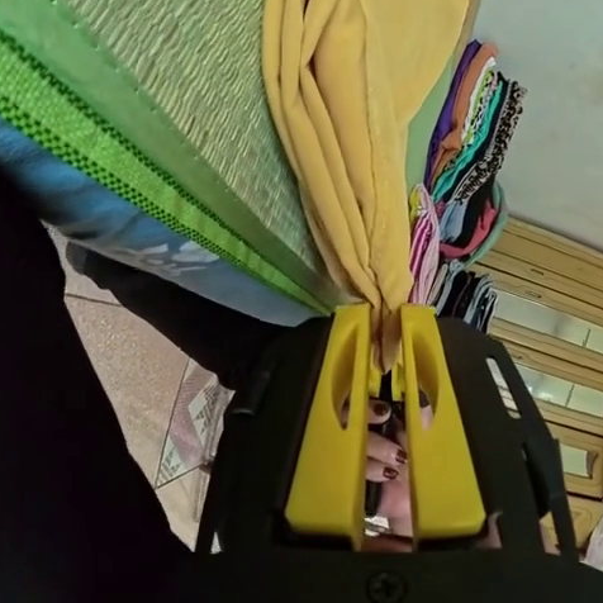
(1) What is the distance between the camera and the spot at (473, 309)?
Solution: About 163.3 centimeters.
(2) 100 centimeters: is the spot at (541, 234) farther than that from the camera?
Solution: Yes.
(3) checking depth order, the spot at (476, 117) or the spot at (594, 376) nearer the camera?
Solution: The spot at (476, 117).
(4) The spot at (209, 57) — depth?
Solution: About 12.5 centimeters.
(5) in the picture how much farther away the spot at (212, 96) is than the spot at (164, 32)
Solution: About 4.0 centimeters.
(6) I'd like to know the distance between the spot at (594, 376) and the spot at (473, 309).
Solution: About 118.5 centimeters.
